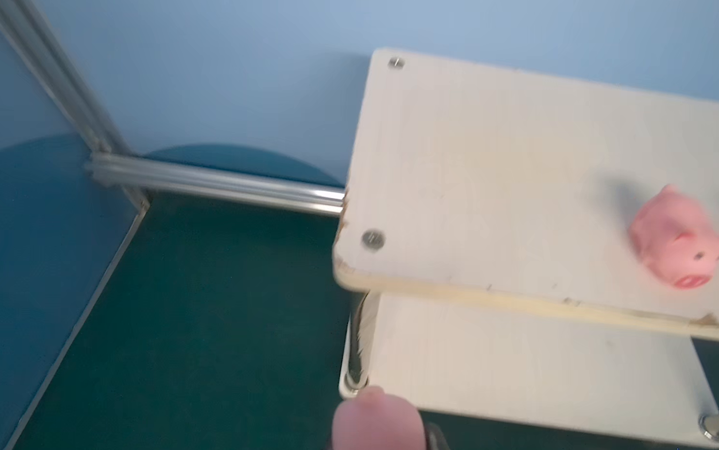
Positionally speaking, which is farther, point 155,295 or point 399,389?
point 155,295

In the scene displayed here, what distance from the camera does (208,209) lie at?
23.89 inches

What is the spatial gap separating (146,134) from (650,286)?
0.643m

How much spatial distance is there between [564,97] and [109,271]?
632 mm

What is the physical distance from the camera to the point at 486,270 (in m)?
0.156

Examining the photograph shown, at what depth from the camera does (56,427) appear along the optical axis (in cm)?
40.5

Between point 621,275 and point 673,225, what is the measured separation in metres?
0.031

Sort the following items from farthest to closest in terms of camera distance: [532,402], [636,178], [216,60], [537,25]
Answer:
[216,60], [532,402], [537,25], [636,178]

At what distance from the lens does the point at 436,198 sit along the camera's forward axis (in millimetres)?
181

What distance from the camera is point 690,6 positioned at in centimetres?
30.5

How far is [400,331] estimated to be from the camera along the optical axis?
428 mm

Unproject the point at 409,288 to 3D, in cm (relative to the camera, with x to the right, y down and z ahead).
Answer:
(2.4, 2.9, 15.0)

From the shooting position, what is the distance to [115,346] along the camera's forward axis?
1.523ft

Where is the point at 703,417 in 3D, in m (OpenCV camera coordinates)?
(0.448, 0.232, 0.374)

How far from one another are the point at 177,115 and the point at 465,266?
50.2 centimetres

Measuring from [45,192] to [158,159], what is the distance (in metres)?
0.150

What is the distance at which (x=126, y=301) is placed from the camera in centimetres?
50.3

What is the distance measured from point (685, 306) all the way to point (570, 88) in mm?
177

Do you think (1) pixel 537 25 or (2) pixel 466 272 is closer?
(2) pixel 466 272

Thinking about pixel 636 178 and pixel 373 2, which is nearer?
pixel 636 178

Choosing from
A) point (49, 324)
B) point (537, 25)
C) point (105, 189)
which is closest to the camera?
point (537, 25)

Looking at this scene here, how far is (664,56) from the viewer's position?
337 millimetres

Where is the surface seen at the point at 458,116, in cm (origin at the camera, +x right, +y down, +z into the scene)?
(6.8, -6.7, 22.6)
